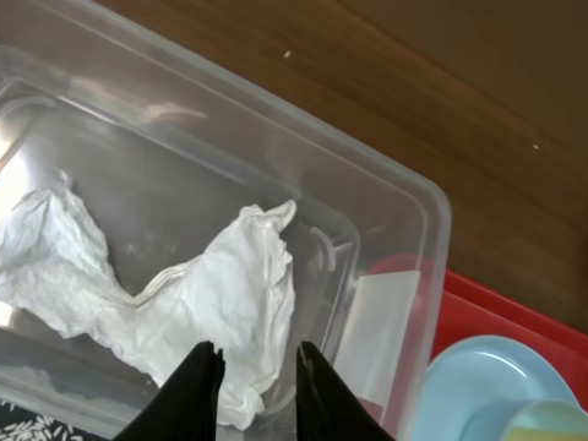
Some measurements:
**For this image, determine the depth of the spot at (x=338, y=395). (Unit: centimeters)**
6.7

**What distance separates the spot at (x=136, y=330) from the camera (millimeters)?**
236

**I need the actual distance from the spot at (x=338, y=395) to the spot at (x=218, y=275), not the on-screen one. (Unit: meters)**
0.200

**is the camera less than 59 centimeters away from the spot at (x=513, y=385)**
yep

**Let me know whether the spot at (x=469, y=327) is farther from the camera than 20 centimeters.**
yep

